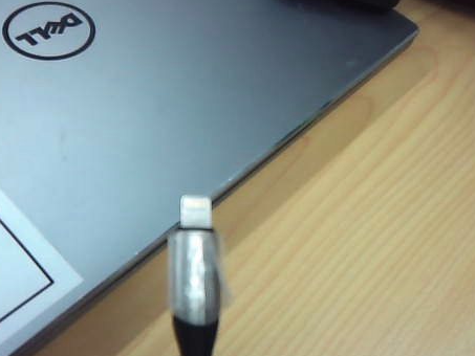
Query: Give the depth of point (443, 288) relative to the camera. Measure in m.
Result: about 0.203 m
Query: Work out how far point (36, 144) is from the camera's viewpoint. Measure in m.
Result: about 0.191 m
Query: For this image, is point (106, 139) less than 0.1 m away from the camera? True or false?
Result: false
